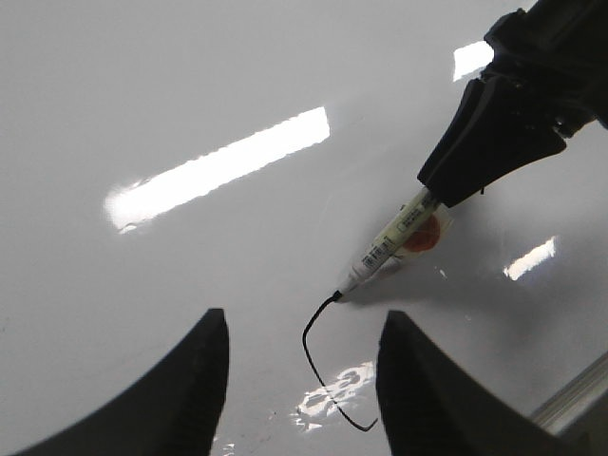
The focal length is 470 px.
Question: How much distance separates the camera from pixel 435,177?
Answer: 27.1 cm

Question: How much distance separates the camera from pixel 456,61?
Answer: 43.8 cm

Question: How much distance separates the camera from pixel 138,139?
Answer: 33.7 cm

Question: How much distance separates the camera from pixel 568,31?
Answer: 22.8 cm

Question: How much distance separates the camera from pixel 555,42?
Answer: 23.3 cm

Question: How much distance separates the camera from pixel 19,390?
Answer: 25.3 cm

